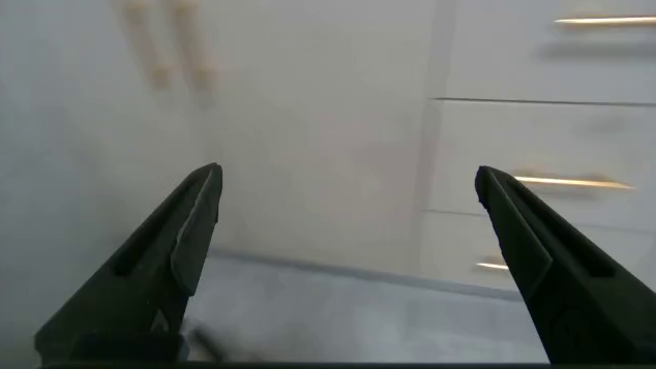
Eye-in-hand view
In camera coordinates, pixel [458, 19] has a depth of 41.6 cm.
Looking through the camera, pixel [225, 129] is about 61.6 cm away.
By my estimate, pixel [455, 309] is 76.8 cm from the camera.
